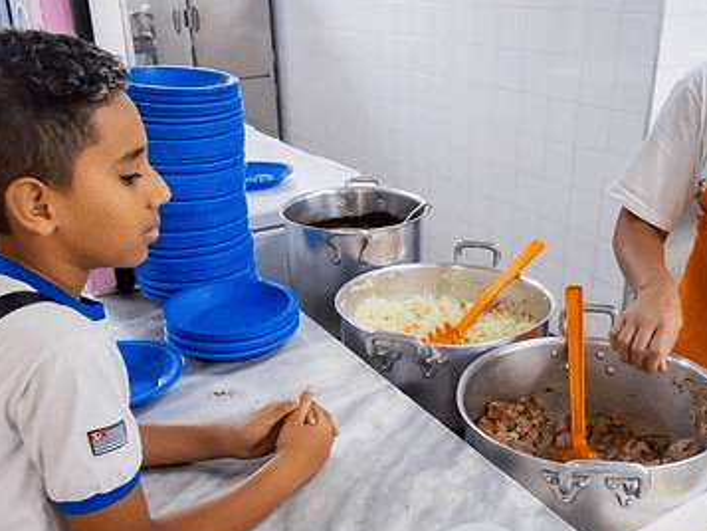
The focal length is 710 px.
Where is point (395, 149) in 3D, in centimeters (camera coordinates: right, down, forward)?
(26, -70, 445)

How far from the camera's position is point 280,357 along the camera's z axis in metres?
1.57

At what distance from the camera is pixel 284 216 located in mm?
1947

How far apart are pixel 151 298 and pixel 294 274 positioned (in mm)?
374

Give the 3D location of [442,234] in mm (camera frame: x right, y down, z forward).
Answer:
(514, -164, 4096)

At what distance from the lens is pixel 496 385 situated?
4.44ft

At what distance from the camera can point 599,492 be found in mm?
976

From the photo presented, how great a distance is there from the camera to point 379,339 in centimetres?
136

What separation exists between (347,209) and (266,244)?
0.30 m

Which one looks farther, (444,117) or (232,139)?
(444,117)

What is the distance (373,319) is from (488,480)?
0.63 m

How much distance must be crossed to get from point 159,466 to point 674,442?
0.94 m

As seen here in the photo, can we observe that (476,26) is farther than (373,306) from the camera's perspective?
Yes

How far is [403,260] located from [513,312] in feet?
1.10

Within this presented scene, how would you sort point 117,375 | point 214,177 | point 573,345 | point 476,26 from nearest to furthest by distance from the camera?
point 117,375
point 573,345
point 214,177
point 476,26

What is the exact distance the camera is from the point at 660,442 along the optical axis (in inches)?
52.6

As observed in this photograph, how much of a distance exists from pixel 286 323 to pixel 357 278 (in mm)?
231

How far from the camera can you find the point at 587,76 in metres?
2.98

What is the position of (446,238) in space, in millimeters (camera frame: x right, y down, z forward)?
(535, -141, 4082)

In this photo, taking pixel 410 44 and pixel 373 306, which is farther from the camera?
pixel 410 44

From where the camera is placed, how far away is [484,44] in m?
3.51

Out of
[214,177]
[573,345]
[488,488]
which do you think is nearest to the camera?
[488,488]

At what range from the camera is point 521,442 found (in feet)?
4.13
